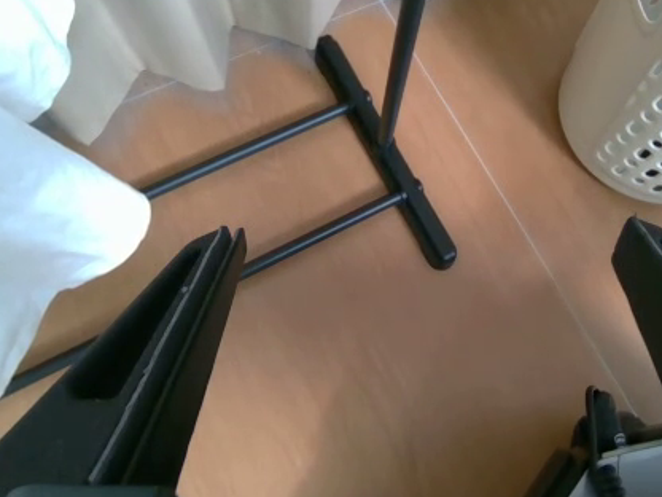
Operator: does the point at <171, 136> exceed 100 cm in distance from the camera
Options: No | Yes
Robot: No
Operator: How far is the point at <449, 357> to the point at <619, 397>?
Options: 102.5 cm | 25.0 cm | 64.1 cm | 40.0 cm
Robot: 25.0 cm
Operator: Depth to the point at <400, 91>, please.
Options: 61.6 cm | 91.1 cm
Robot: 61.6 cm
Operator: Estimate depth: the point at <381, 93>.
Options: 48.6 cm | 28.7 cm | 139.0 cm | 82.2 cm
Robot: 82.2 cm
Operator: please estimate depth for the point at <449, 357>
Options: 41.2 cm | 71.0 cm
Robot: 71.0 cm
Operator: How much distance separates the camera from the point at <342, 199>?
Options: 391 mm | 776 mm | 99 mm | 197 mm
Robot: 776 mm
